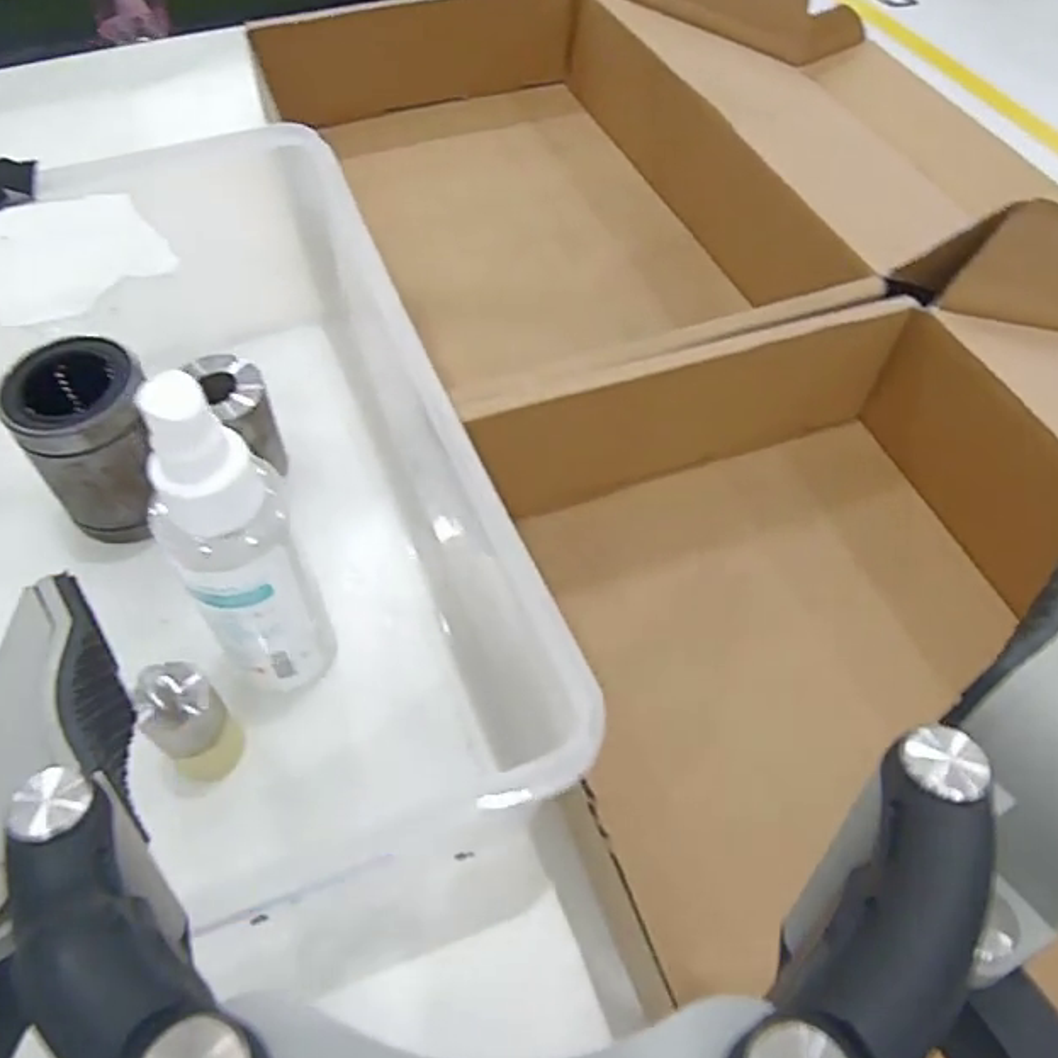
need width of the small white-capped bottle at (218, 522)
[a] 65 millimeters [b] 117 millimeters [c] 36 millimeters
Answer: c
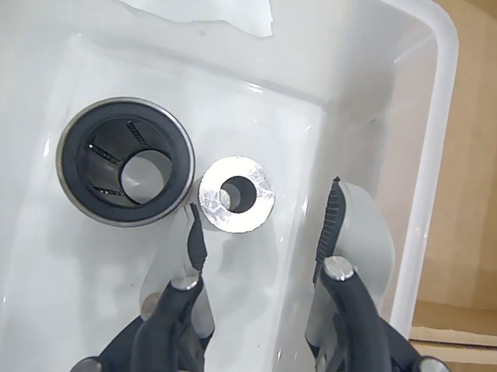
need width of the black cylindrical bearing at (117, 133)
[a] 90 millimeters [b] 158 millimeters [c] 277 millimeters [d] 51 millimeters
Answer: d
